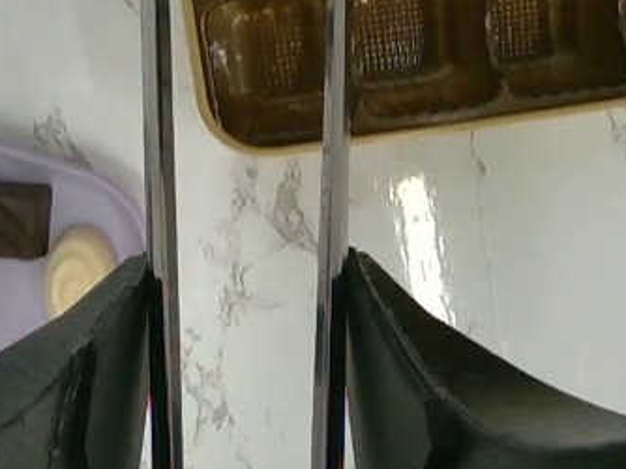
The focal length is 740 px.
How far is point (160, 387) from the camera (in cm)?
13.3
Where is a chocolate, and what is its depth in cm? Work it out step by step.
Location: (8, 212)
Endpoints: (6, 258), (12, 183)
Apparent span = √((12 − 6)² + (258 − 183)²) = 75 px
Physical span ≈ 2.6 cm
Distance = focal length × physical span ÷ apparent span = 740 × 2.6 ÷ 75 = 25.7 cm
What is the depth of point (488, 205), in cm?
27.7
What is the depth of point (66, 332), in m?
0.101
